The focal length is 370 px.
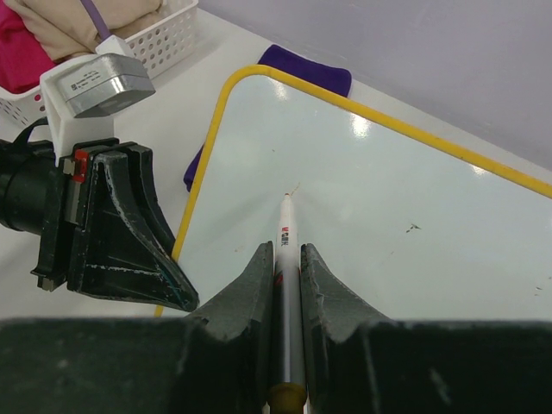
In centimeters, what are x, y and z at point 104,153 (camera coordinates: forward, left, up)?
(23.8, 10.7, 3.3)

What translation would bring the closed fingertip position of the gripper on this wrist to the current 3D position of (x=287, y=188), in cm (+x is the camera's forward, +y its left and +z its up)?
(7.2, -0.2, 2.8)

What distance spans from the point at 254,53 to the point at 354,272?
1.642ft

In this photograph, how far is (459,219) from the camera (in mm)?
189

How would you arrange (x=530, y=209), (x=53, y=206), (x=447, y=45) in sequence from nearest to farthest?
(x=530, y=209), (x=53, y=206), (x=447, y=45)

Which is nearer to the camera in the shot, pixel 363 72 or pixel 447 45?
pixel 447 45

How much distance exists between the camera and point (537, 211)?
174 mm

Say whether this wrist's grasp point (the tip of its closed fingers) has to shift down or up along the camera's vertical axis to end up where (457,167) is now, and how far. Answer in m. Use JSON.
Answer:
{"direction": "up", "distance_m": 0.037}

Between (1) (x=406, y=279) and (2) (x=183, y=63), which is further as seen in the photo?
(2) (x=183, y=63)

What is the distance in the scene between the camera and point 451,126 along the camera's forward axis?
1.893ft

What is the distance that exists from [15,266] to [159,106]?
267mm

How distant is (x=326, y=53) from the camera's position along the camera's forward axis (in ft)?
2.011

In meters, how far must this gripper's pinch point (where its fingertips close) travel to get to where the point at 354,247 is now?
0.077

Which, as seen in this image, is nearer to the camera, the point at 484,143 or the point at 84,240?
the point at 84,240

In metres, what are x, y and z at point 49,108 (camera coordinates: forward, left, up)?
(0.221, 0.131, 0.057)

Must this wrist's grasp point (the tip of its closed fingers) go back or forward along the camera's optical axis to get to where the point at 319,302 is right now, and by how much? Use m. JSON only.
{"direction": "back", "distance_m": 0.063}

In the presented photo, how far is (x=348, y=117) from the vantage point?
199mm

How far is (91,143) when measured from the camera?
25.0 cm

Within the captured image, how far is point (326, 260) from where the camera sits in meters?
0.223

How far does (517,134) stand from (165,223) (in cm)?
53.2

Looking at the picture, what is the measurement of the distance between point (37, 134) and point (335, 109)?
25.8 cm

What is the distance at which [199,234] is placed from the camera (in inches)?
10.06

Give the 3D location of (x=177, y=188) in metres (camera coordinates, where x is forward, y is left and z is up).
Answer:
(0.454, 0.118, 0.022)

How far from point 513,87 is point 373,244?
1.454ft

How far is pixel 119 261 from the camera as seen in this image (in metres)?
0.253

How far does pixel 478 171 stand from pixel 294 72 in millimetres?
441

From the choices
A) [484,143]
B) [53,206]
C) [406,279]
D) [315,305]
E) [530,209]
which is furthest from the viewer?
[484,143]
